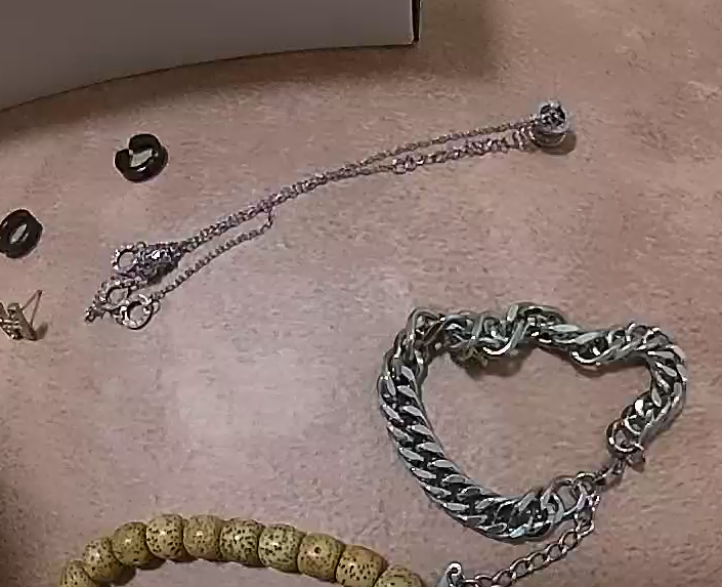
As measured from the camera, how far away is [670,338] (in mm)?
131

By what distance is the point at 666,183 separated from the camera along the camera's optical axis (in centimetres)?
14.7

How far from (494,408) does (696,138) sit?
0.313 feet

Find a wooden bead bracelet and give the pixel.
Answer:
(183, 543)

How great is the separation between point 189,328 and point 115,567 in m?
0.057

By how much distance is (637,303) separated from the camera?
13.6 centimetres

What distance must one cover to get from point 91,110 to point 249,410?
0.109 m

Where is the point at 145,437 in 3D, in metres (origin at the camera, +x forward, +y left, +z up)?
(0.136, 0.050, -0.031)

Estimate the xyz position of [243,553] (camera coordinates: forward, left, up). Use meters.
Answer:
(0.123, 0.026, -0.053)

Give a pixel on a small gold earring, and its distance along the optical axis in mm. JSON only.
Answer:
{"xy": [19, 318], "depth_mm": 150}

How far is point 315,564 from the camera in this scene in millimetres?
119

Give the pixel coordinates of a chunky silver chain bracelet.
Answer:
(521, 410)

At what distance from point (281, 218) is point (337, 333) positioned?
0.109ft

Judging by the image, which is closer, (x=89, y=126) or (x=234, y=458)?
(x=234, y=458)

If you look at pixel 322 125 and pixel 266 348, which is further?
pixel 322 125

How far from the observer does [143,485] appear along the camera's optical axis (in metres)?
0.133

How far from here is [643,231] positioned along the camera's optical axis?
0.143 metres

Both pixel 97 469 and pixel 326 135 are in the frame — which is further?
pixel 326 135

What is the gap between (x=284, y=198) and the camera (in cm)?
15.5

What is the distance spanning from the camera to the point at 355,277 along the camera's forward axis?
14.5cm

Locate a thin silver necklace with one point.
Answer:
(327, 184)
